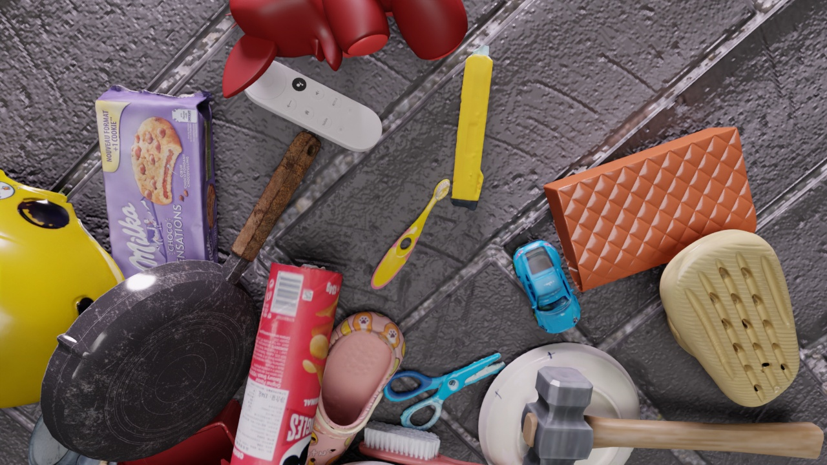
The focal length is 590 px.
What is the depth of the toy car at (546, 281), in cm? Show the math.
Opposite edges: (528, 243), (566, 330)
Actual size across the line of sight ≈ 9.7 cm
Size in pixels = sqrt((566 - 528)^2 + (330 - 243)^2) = 95 px
Distance = focal length * actual size / size in pixels = 590 * 9.7 / 95 = 60.2 cm
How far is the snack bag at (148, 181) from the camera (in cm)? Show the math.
Opposite edges: (114, 85), (135, 274)
Actual size across the line of sight ≈ 17.8 cm
Size in pixels = sqrt((135 - 114)^2 + (274 - 85)^2) = 190 px
Distance = focal length * actual size / size in pixels = 590 * 17.8 / 190 = 55.3 cm
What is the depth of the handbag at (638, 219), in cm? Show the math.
Opposite edges: (559, 238), (746, 174)
Actual size across the line of sight ≈ 19.0 cm
Size in pixels = sqrt((746 - 559)^2 + (238 - 174)^2) = 198 px
Distance = focal length * actual size / size in pixels = 590 * 19.0 / 198 = 56.6 cm
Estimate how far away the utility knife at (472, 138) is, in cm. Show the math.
Opposite edges: (481, 46), (467, 208)
Actual size across the line of sight ≈ 15.6 cm
Size in pixels = sqrt((481 - 467)^2 + (208 - 46)^2) = 163 px
Distance = focal length * actual size / size in pixels = 590 * 15.6 / 163 = 56.5 cm
